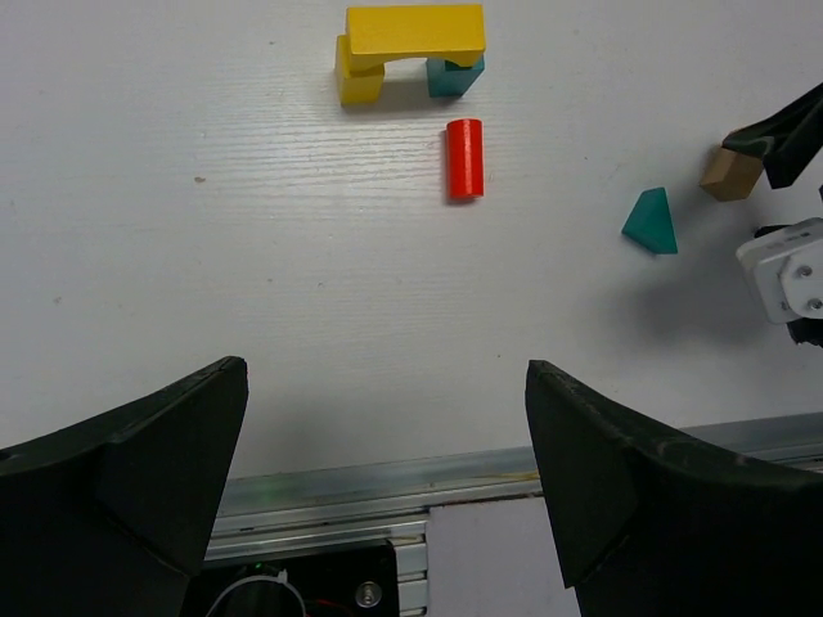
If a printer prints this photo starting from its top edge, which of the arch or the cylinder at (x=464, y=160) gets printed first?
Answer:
the arch
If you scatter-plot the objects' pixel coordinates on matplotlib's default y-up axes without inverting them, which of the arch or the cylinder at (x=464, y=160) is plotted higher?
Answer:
the cylinder
